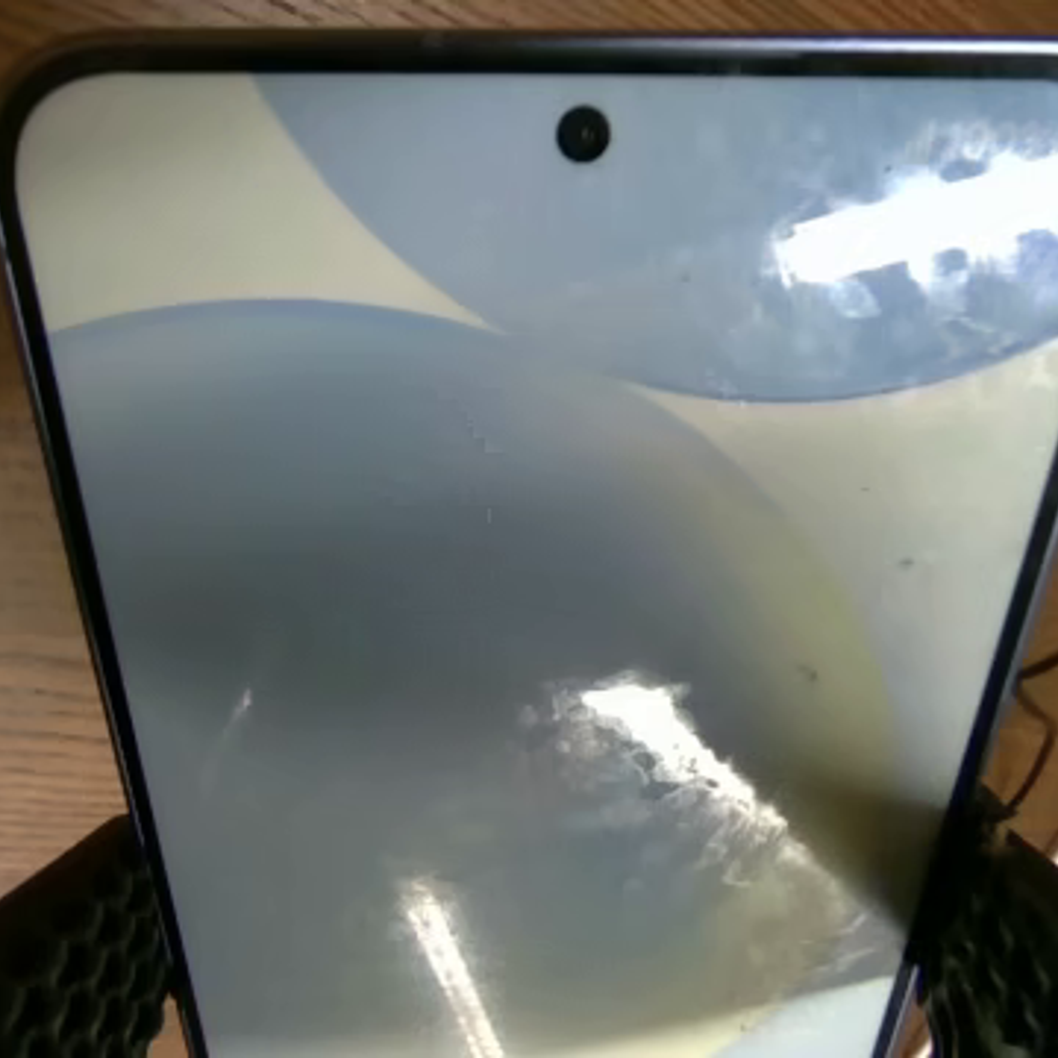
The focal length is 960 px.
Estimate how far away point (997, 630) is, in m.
0.077
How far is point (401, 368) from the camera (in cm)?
6.7
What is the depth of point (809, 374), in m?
0.067
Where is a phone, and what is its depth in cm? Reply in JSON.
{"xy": [568, 348], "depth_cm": 6.6}
